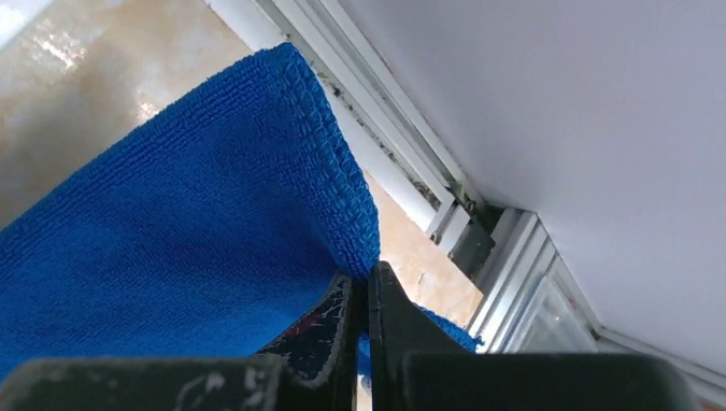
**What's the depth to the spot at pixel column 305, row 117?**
Depth: 12.4 centimetres.

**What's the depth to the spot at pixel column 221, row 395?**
Depth: 3.2 centimetres.

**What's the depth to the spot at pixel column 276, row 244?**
Depth: 14.0 centimetres.

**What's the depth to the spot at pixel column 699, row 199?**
Depth: 26.4 centimetres.

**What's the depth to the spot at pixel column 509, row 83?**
Depth: 26.6 centimetres.

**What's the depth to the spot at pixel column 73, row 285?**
Depth: 13.9 centimetres.

